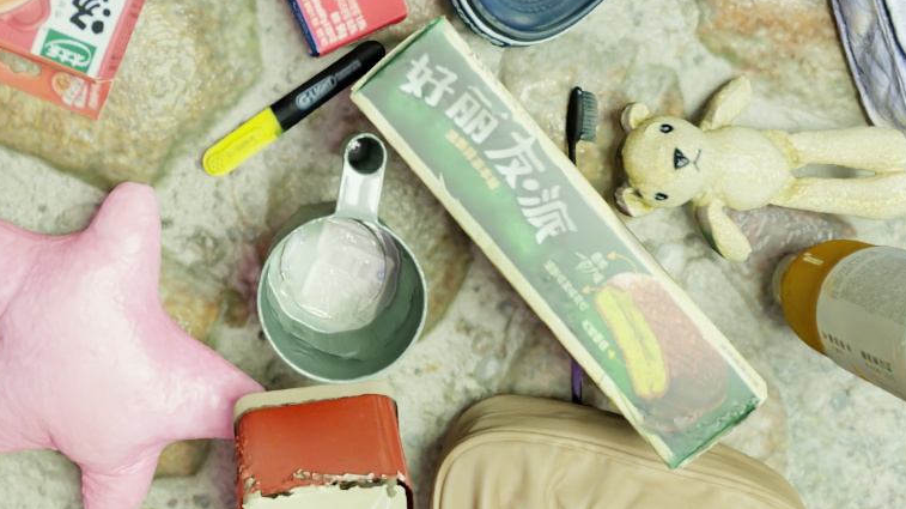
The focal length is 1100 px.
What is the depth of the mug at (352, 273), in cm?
58.5
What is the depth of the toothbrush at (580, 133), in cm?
63.2
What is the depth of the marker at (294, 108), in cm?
62.8
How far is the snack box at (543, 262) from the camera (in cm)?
56.9
